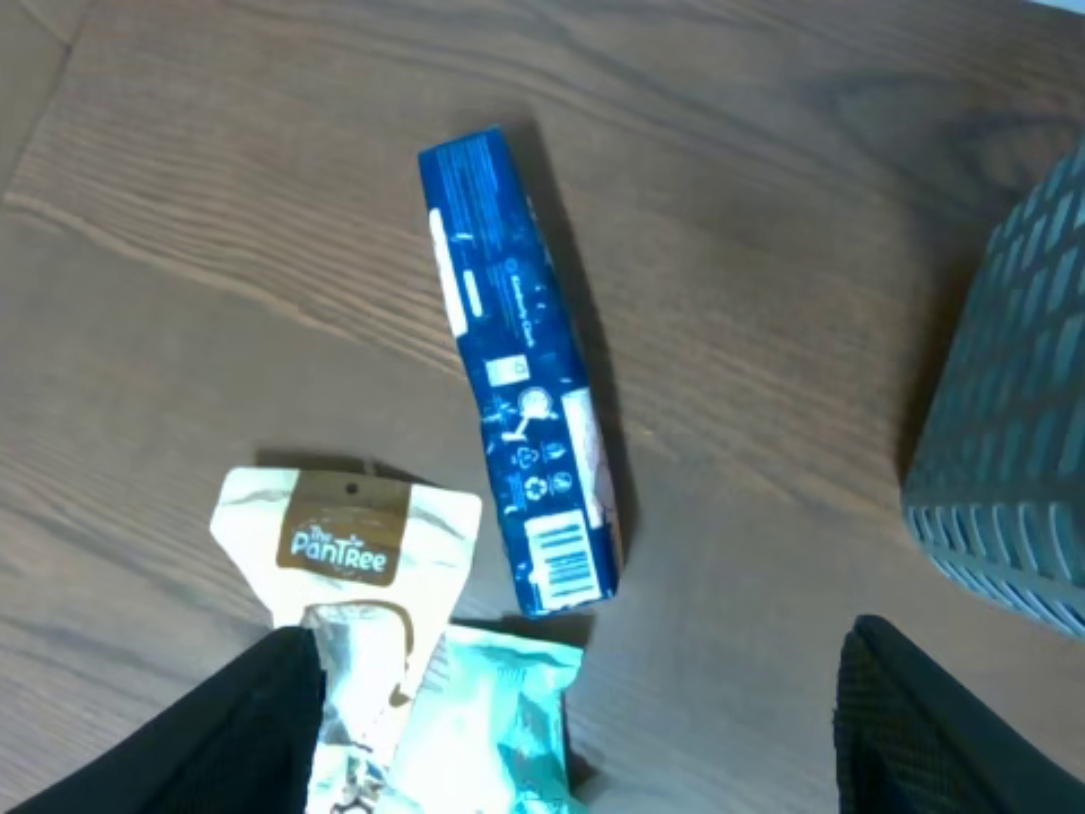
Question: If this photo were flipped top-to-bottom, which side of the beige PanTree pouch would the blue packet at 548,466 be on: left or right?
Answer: right

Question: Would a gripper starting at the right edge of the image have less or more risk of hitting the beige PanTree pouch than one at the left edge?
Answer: less

